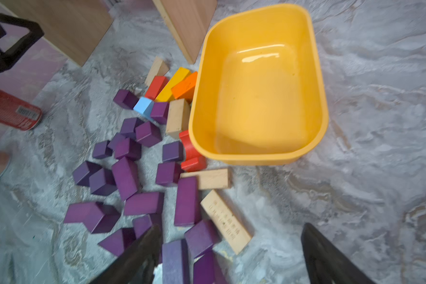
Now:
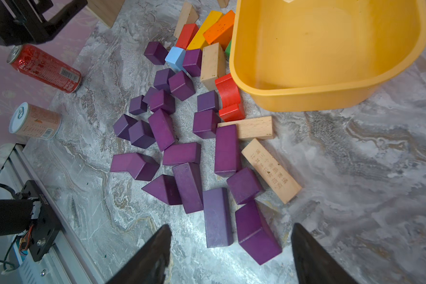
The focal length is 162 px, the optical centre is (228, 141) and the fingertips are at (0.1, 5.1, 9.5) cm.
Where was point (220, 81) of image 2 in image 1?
[183, 135]
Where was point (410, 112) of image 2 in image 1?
[331, 169]
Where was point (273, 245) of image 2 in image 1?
out of view
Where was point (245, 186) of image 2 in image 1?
[202, 239]
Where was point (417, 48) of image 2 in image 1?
[320, 134]
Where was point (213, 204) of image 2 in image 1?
[172, 258]
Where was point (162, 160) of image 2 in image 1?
[123, 209]
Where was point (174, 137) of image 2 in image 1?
[137, 186]
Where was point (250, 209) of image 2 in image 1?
[206, 261]
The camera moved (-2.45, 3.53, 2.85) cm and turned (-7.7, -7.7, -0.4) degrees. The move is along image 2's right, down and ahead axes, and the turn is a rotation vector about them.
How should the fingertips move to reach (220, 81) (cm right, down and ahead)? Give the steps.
Match in image 1: (183, 135)
Lens distortion: small, but non-square pixels can throw off triangulation
Depth by eye: about 23.2 cm
Right of the camera: about -1.2 cm
Down from the camera: about -7.9 cm
Offset = (right, down, depth) - fingertips = (-1.2, -7.9, 23.2) - (0.1, 5.1, 9.5) = (-1.3, -13.0, 13.7) cm
Between the fingers? no
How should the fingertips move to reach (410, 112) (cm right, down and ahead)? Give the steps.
Match in image 1: (331, 169)
Lens distortion: small
Without the rotation = (331, 169) rotated by (7.7, 7.7, 0.4) degrees = (363, 150)
Parallax in x = 363 - 410 = -47 px
Pixels from centre = 363 - 228 = 135 px
Depth = (focal length * move right - pixels from centre * move ahead) / parallax = (162 * (-2.45) - 135 * 2.85) / (-47) = (-396.9 - 384.75) / (-47) = -781.65 / (-47) = 16.6 cm
Right of the camera: about 18.7 cm
Down from the camera: about -2.7 cm
Offset = (right, down, depth) - fingertips = (18.7, -2.7, 16.6) - (0.1, 5.1, 9.5) = (18.6, -7.8, 7.1) cm
Between the fingers? no
